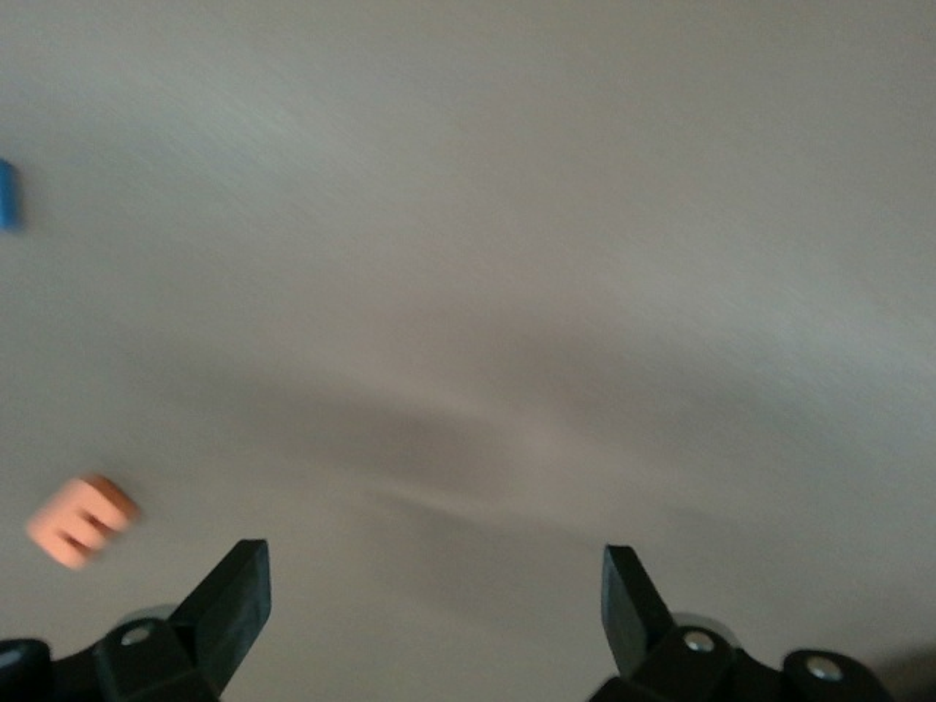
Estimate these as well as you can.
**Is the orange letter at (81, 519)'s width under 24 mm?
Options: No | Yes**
No

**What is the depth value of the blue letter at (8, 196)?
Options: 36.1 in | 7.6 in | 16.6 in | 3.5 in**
7.6 in

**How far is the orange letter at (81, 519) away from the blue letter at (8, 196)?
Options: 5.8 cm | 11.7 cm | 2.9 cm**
11.7 cm

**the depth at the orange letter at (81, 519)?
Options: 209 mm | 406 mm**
209 mm

